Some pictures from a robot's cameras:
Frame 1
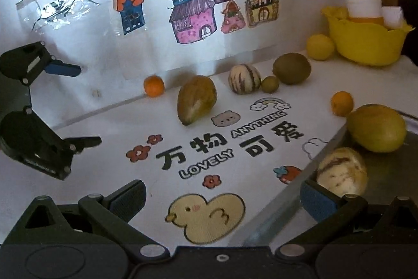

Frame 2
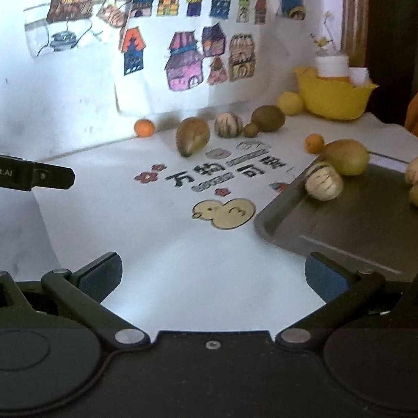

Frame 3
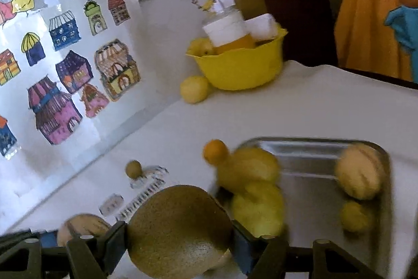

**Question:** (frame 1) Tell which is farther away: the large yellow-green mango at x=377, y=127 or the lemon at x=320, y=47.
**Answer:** lemon

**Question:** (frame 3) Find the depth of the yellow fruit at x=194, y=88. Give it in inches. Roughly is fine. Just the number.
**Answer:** 19

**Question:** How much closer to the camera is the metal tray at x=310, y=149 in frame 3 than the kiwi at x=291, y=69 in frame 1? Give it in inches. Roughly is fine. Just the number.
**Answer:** 3

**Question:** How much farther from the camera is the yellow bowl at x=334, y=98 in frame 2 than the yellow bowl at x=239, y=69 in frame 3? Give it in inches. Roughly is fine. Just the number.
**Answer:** 6

